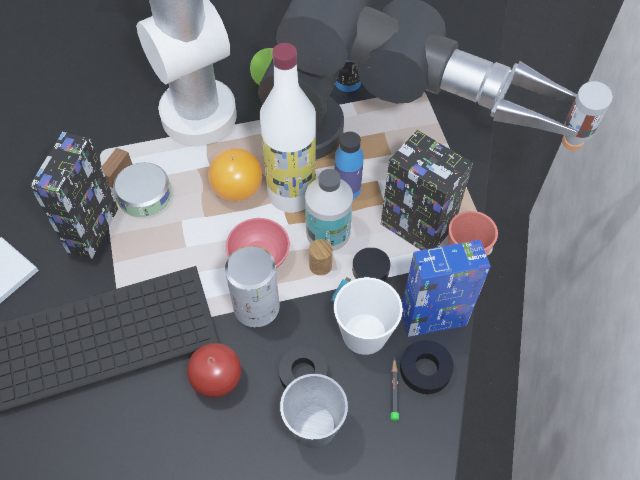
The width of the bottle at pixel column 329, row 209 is 6.5 cm.
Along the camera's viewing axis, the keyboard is 102.5 cm out.
